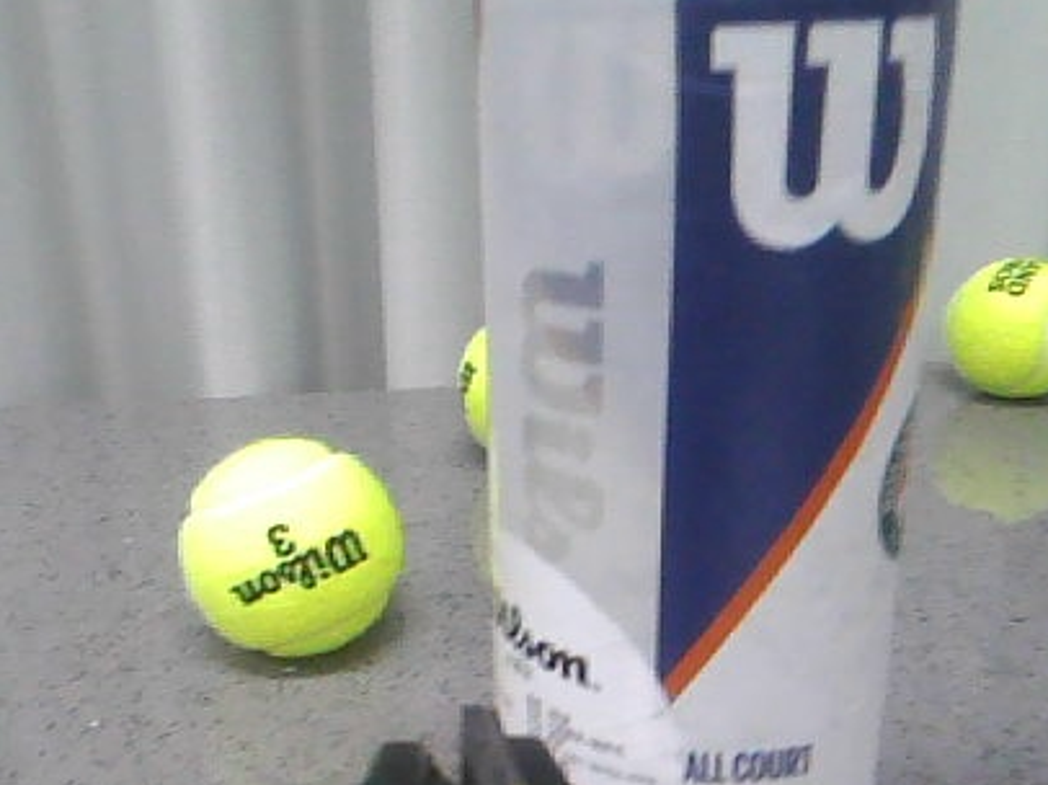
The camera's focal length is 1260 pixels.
**Question:** Say the depth of the ball at (292, 538). Answer in a sentence.
**Answer:** Its depth is about 363 millimetres.

**Question:** Quick one: is the ball at (292, 538) under 100 millimetres wide? Return a boolean.
**Answer:** True

